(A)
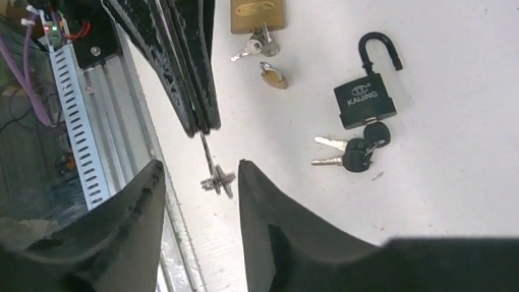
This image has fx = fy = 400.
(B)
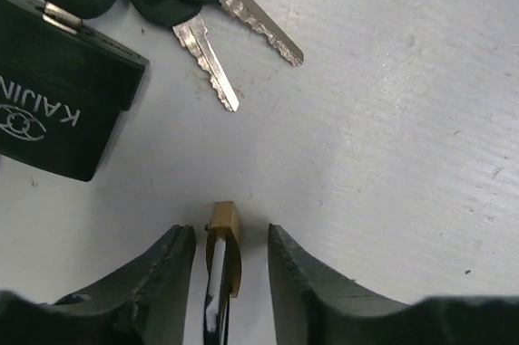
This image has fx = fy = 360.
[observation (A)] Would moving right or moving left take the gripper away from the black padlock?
left
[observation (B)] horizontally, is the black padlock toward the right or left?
left
